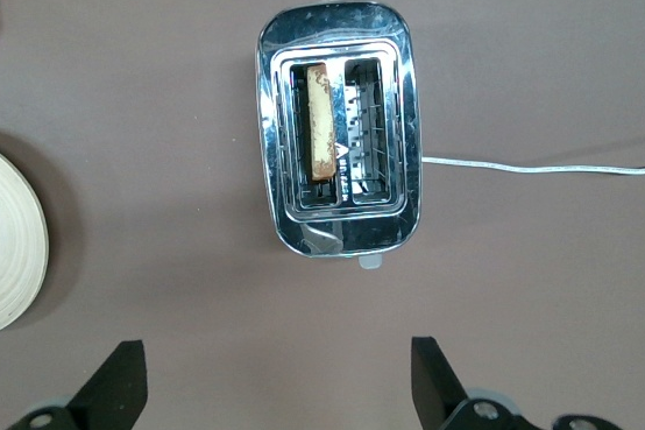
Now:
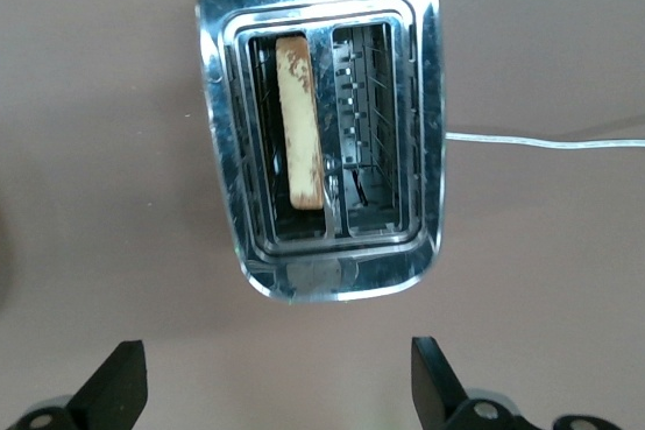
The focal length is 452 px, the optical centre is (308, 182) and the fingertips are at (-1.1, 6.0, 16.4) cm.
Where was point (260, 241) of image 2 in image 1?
[290, 207]
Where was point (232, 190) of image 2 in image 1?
[272, 167]
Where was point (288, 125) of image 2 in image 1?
[313, 112]
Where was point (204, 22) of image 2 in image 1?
[261, 55]
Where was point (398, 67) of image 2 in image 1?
[386, 87]
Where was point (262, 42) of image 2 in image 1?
[298, 71]
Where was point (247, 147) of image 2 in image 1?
[285, 139]
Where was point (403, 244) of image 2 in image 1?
[392, 211]
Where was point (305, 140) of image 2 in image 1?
[325, 122]
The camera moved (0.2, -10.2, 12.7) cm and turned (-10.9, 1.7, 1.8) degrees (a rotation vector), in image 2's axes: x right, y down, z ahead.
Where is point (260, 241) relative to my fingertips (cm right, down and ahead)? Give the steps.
In image 1: (290, 207)
Lens distortion: small
With the camera's turn undone = (290, 207) rotated by (10.9, -1.7, -1.8) degrees = (276, 121)
Disparity in y = 121 - 241 = -120 px
Pixels from centre = 121 - 182 = -61 px
Depth = (focal length * move down - pixels from centre * move ahead) / disparity = (452 * (-10.2) - (-61) * 12.7) / (-120) = (-4610.4 - (-774.7)) / (-120) = -3835.7 / (-120) = 32.0 cm
Right of the camera = (x - centre x) * depth / focal length = (260 - 308) * 32.0 / 452 = -3.4 cm
Down from the camera = (y - centre y) * depth / focal length = (241 - 182) * 32.0 / 452 = 4.2 cm
Offset = (right, down, depth) - fingertips = (-3.4, 4.2, 32.0) - (-1.1, 6.0, 16.4) = (-2.3, -1.8, 15.6) cm
Would the fingertips close on that exact spot? no
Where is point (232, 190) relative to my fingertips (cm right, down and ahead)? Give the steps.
In image 1: (272, 167)
Lens distortion: small
With the camera's turn undone = (272, 167) rotated by (10.9, -1.7, -1.8) degrees = (256, 81)
Disparity in y = 81 - 190 = -109 px
Pixels from centre = 81 - 182 = -101 px
Depth = (focal length * move down - pixels from centre * move ahead) / disparity = (452 * (-10.2) - (-101) * 12.7) / (-109) = (-4610.4 - (-1282.7)) / (-109) = -3327.7 / (-109) = 30.5 cm
Right of the camera = (x - centre x) * depth / focal length = (232 - 308) * 30.5 / 452 = -5.1 cm
Down from the camera = (y - centre y) * depth / focal length = (190 - 182) * 30.5 / 452 = 0.5 cm
Offset = (right, down, depth) - fingertips = (-5.1, 0.5, 30.5) - (-1.1, 6.0, 16.4) = (-4.0, -5.5, 14.1) cm
Would the fingertips close on that exact spot? no
